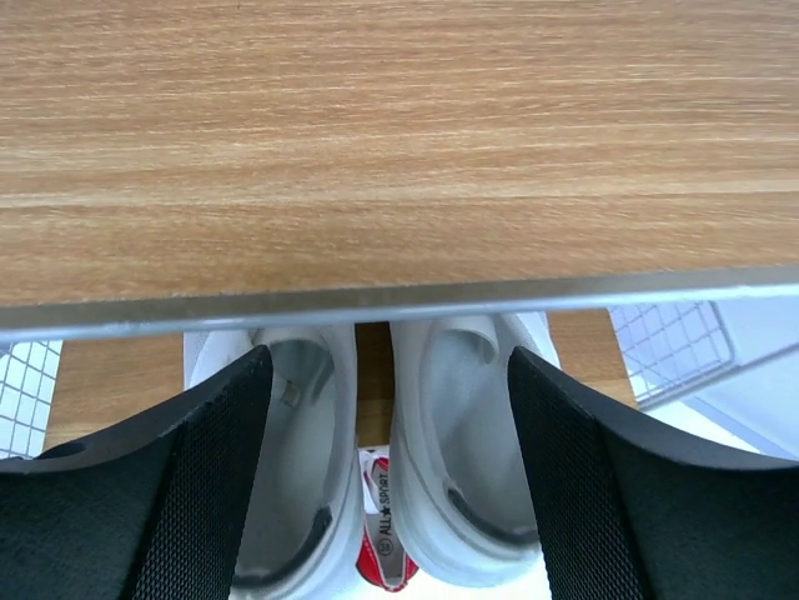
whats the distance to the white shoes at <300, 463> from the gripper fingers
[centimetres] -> 5.0
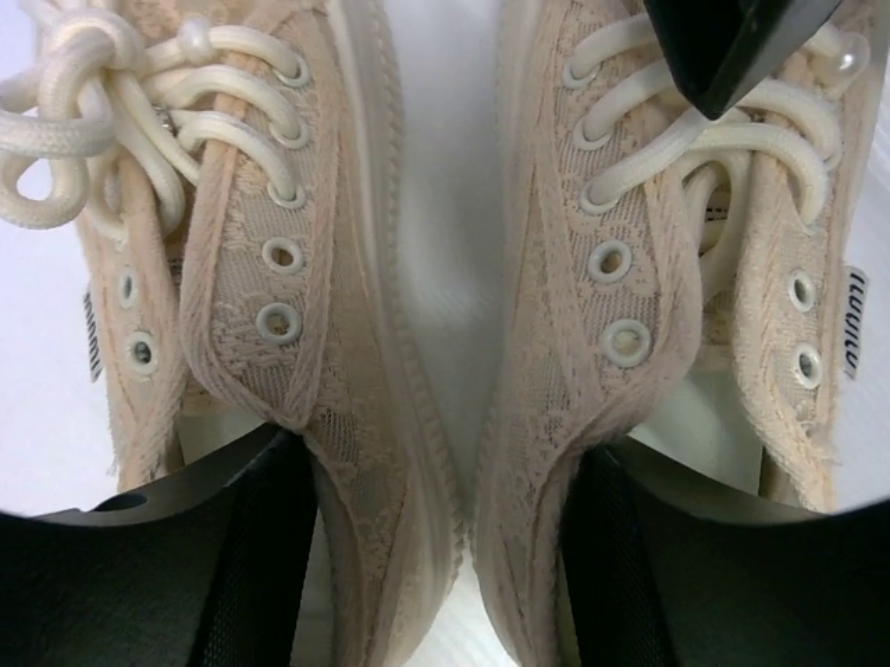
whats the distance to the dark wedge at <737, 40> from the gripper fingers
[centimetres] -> 10.5
